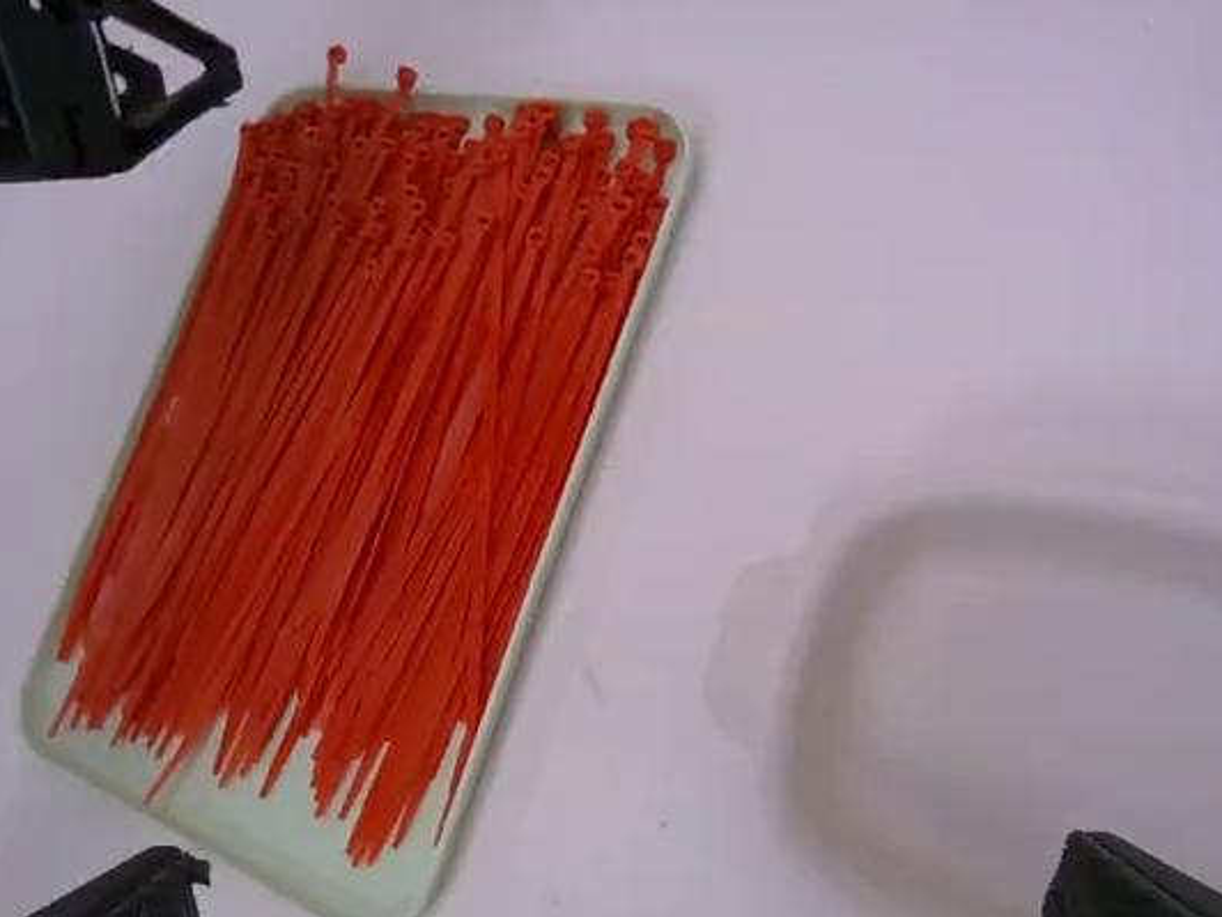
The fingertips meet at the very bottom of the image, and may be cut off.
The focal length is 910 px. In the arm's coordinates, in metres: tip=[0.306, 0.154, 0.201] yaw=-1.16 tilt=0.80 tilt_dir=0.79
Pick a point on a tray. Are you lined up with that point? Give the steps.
Tray: at (384, 904)
Where the gripper would land, going straight down: (878, 838)
Error right in the image ≈ -0.197 m
Error up in the image ≈ -0.027 m
Image right, in the arm's axes = (cos(yaw), sin(yaw)) = (cos(-1.16), sin(-1.16)) = (0.399, -0.917)
Image up, in the arm's axes = (-sin(yaw), cos(yaw)) = (0.917, 0.399)
Move = error right × image right + error up × image up = -0.197 × (0.399, -0.917) + (-0.027) × (0.917, 0.399) = (-0.103, 0.170) m
New position = tip + move = (0.306, 0.154) + (-0.103, 0.170) = (0.203, 0.324) m
Length of the move = √((-0.103)² + 0.170²) = 0.199 m
Lined up (within 0.02 m)? 0.199 ≥ 0.02, so no
